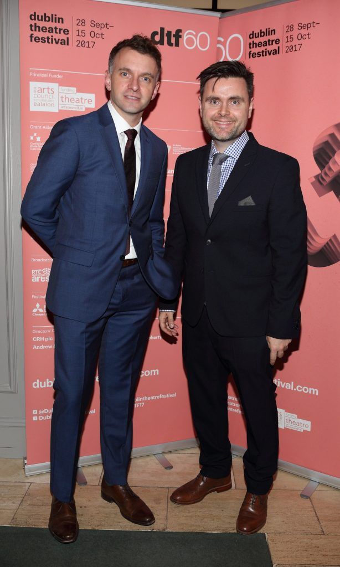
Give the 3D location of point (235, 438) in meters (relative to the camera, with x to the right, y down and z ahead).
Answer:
(0.39, 0.92, 3.16)

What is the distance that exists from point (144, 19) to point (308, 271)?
1.53m

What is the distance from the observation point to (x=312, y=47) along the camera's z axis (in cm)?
258

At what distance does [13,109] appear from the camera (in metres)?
2.77

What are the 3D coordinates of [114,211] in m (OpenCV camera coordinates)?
(-0.23, -0.30, 2.24)

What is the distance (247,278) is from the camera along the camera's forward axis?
7.50 ft

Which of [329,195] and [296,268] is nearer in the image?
[296,268]

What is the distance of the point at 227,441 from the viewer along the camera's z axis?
2693 millimetres

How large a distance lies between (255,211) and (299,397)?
1188mm

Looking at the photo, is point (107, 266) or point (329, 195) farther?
point (329, 195)

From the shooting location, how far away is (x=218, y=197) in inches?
89.8

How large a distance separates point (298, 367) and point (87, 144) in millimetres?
1609

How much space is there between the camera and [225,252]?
7.54ft

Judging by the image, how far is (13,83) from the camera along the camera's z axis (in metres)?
2.74

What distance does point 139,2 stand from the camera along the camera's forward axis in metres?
2.67

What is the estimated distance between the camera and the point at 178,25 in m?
2.75

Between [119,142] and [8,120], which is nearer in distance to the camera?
[119,142]

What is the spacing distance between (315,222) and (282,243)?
0.56 metres

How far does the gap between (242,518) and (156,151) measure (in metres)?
1.74

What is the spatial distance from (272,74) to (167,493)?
222 centimetres

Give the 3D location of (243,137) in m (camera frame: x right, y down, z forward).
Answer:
(0.33, -0.65, 2.37)
